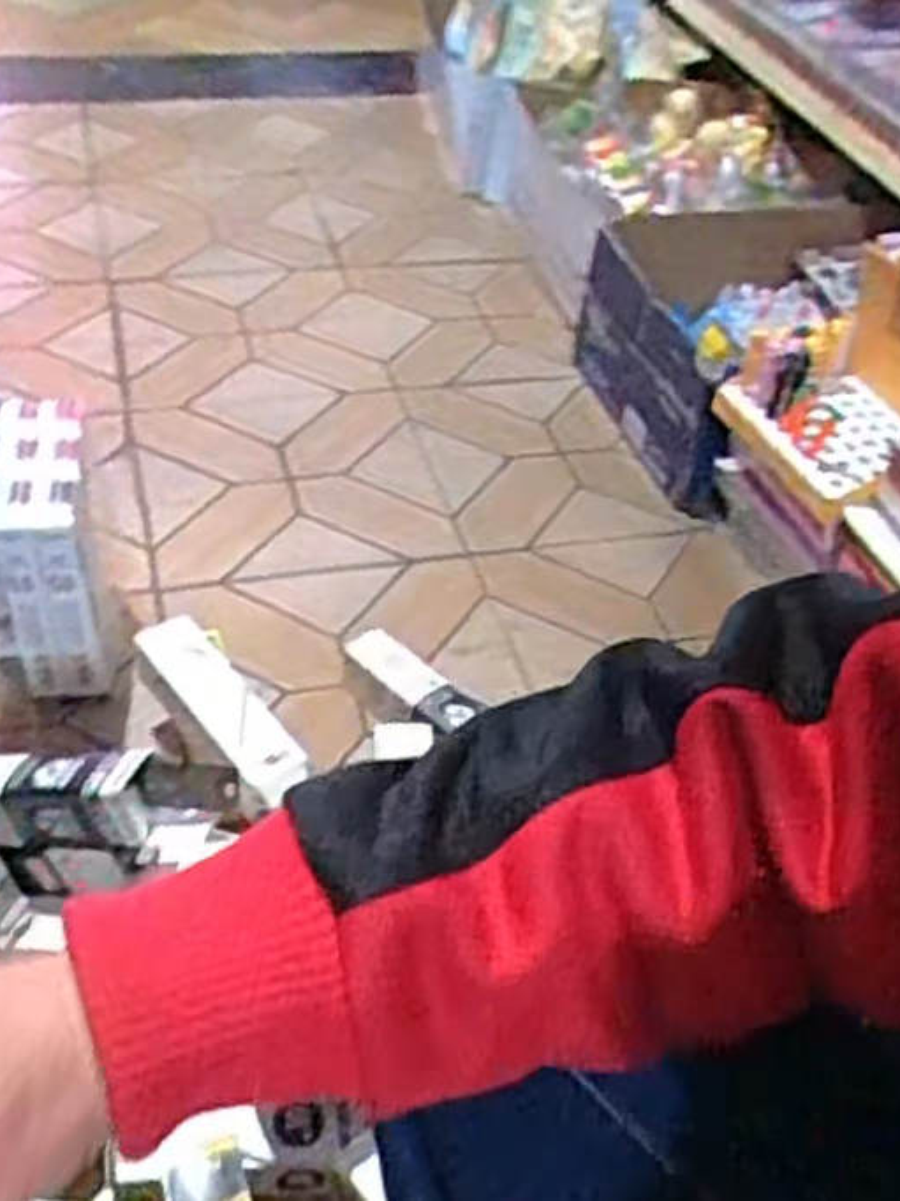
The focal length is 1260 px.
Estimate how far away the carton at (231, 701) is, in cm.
92.1
